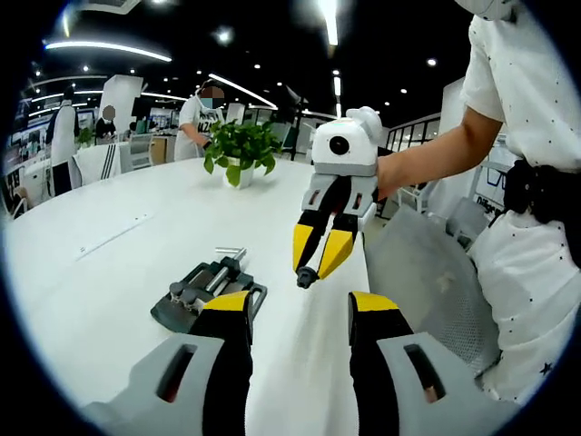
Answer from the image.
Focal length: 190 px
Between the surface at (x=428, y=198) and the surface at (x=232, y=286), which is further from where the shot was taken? The surface at (x=428, y=198)
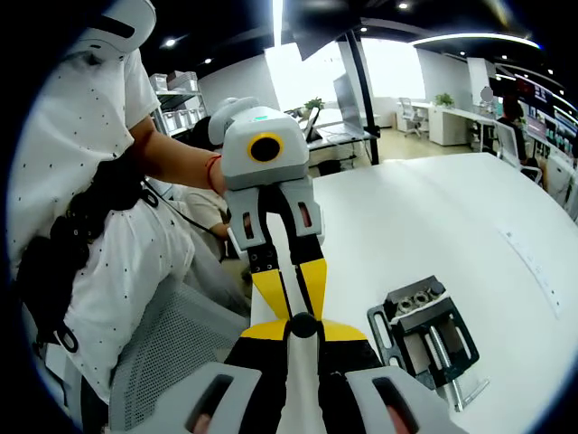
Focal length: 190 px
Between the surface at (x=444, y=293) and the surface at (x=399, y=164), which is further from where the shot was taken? The surface at (x=399, y=164)
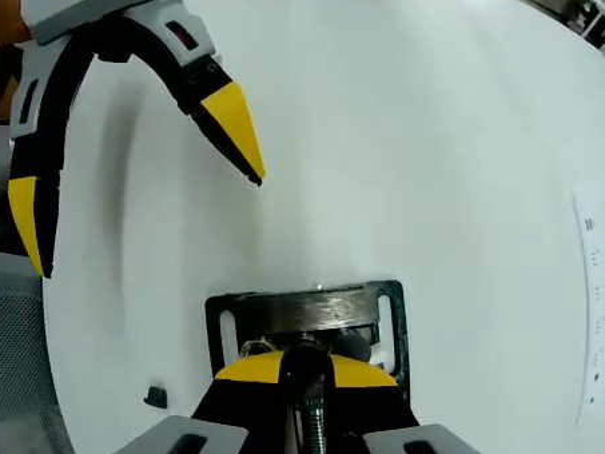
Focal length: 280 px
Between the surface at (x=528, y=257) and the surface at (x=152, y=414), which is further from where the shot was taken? The surface at (x=528, y=257)
